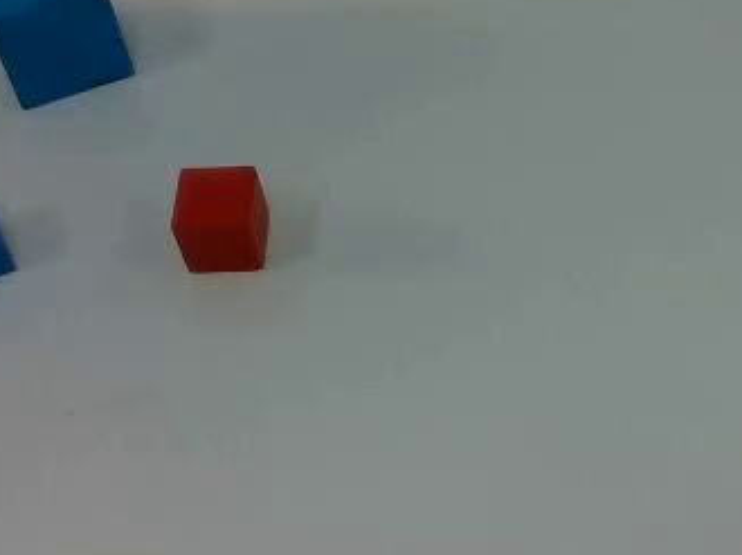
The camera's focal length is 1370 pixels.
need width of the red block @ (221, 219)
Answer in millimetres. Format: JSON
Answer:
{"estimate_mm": 39}
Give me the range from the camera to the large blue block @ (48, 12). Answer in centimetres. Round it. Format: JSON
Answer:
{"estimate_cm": 56}
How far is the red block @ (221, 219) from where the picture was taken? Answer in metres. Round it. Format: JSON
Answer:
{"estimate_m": 0.51}
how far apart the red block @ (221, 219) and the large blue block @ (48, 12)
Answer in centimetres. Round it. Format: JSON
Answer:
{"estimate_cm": 13}
